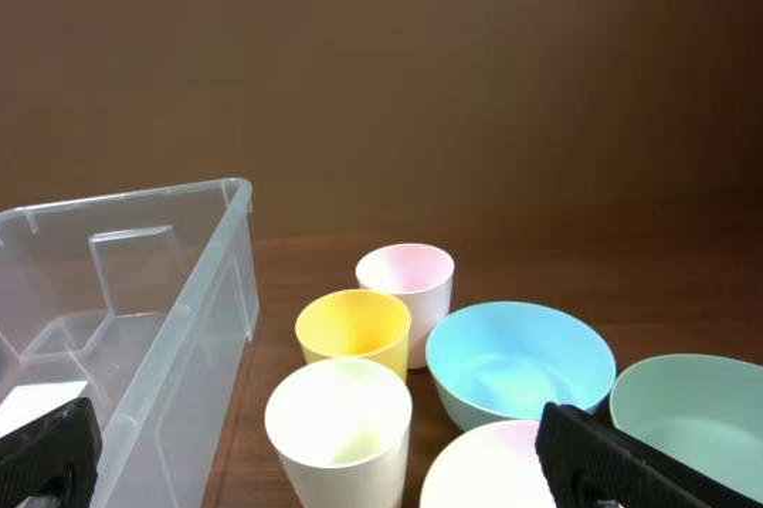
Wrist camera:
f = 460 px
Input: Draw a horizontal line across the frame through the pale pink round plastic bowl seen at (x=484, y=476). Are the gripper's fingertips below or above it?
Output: above
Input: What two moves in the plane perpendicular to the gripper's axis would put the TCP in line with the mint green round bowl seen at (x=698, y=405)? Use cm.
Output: right 23.2cm; down 13.6cm
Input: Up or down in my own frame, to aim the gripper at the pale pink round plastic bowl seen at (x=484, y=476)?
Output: down
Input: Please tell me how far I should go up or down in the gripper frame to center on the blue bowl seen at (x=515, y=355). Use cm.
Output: down 15.3cm
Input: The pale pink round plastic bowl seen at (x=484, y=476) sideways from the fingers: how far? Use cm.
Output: right 8.6cm
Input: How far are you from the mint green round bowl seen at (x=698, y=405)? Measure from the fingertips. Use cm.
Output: around 30.9cm
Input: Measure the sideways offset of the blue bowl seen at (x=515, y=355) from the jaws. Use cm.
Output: right 14.5cm
